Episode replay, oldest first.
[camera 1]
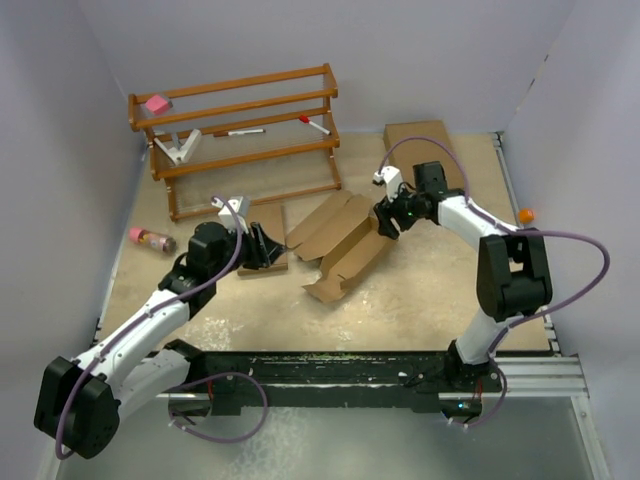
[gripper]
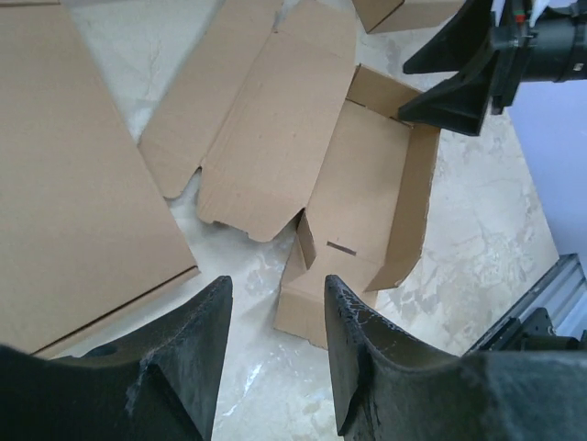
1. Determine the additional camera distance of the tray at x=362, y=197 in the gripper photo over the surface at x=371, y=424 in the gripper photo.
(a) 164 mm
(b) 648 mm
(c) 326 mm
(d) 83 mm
c
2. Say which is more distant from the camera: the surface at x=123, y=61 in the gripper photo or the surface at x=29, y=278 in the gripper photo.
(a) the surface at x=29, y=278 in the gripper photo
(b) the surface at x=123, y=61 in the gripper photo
b
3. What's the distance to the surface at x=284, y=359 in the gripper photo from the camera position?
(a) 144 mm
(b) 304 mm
b
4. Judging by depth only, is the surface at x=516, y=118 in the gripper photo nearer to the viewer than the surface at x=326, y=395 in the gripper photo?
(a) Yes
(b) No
b
